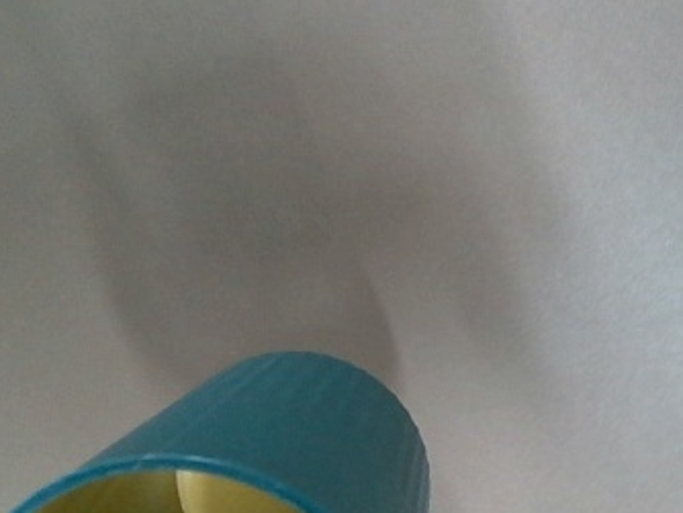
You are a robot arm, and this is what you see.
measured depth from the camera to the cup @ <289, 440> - 0.144 m
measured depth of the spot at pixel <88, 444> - 0.306 m
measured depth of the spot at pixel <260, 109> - 0.283 m
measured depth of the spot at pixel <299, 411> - 0.159 m
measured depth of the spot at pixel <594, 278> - 0.261 m
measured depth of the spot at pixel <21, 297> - 0.308 m
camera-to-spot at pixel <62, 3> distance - 0.296 m
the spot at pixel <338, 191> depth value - 0.279 m
